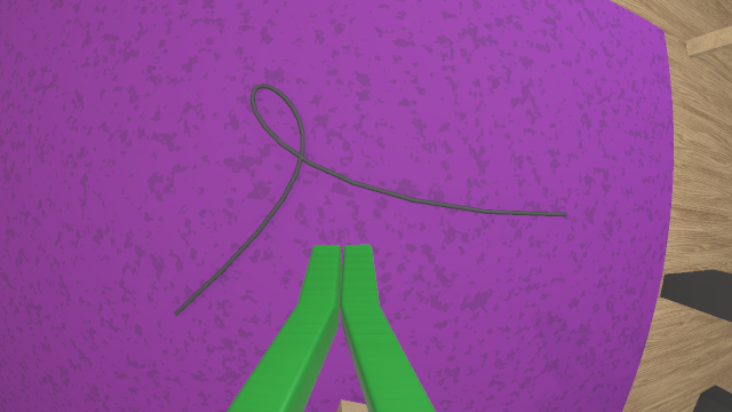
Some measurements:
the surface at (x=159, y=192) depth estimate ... 10.5 inches.
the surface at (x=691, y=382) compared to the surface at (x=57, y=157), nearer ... The surface at (x=57, y=157).
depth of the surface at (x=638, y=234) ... 12.9 inches.
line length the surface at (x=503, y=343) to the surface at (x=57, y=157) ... 19.1 inches.
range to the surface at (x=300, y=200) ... 11.1 inches.
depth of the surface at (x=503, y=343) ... 12.4 inches.
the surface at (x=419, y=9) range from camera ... 11.1 inches.
